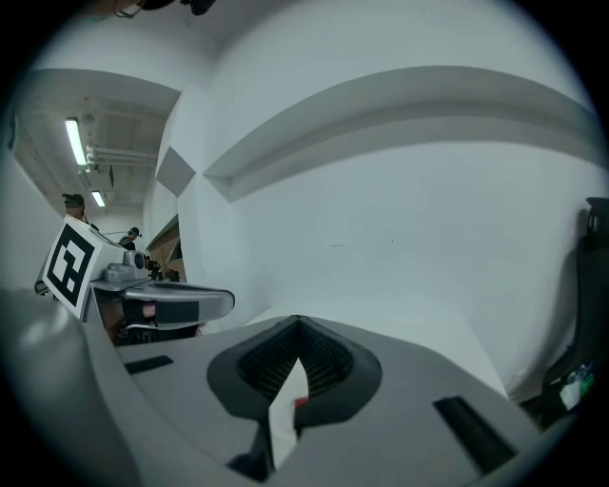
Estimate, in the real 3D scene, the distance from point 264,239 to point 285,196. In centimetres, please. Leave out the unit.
21.7
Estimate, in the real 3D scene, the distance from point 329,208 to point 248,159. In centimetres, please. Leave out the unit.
45.4
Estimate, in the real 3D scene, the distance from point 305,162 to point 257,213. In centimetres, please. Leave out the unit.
31.5
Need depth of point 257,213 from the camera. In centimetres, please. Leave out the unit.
64.4
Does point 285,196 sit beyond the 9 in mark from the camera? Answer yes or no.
yes
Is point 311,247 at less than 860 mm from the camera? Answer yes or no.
yes
